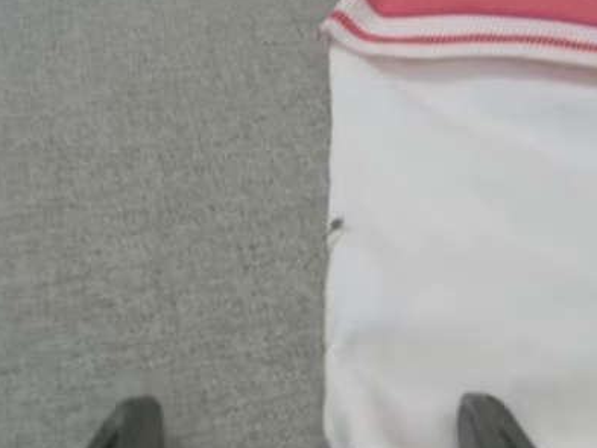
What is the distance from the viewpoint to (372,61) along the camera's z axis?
0.164 meters

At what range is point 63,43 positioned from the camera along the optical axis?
0.592ft

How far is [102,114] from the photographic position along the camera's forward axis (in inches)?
6.16

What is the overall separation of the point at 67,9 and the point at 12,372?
116mm

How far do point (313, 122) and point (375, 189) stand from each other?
27mm

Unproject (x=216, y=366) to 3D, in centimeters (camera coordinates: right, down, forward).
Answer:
(-1.2, 2.1, 10.7)

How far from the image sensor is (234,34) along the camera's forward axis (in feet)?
0.597

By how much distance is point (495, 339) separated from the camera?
108 millimetres

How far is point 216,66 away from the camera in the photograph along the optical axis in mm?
171

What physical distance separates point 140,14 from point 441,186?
9.6 cm

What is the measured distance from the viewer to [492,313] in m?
0.112

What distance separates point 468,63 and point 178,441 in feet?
0.334

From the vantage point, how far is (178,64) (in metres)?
0.171

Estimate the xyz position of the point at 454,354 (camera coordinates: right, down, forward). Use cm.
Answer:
(2.3, 1.9, 10.6)

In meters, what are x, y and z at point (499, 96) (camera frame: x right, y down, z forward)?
(0.040, -0.025, 0.153)

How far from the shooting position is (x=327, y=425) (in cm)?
9.9

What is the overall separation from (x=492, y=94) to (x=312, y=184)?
0.043 m
